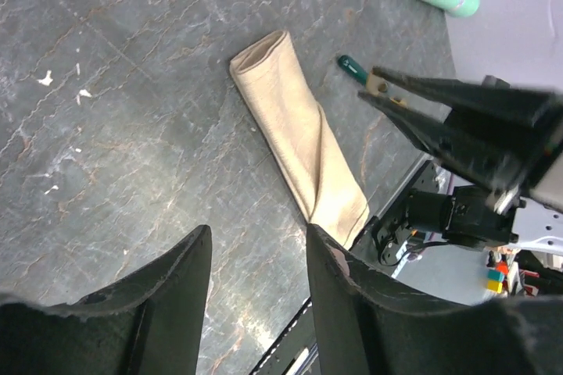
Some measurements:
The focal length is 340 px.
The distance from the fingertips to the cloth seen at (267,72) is 201 mm.
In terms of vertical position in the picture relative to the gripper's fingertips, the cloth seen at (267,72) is further up.
